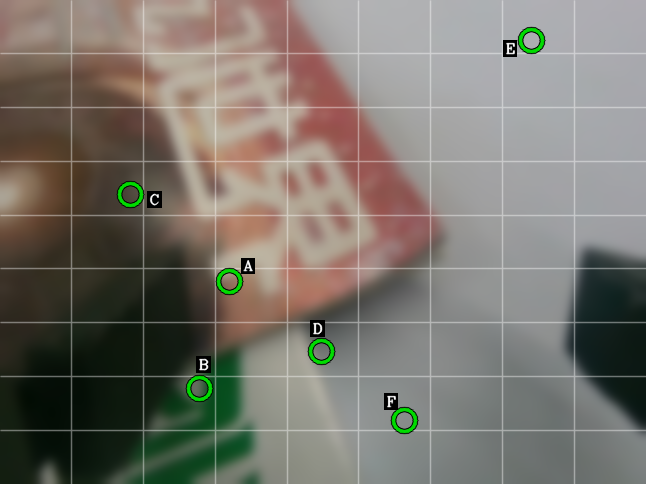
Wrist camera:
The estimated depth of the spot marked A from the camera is 0.107 m.
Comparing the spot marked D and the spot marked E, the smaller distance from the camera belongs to the spot marked D.
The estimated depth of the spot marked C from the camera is 0.115 m.
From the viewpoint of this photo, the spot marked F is 0.110 m away.
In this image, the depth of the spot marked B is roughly 0.093 m.
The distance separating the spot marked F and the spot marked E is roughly 0.151 m.
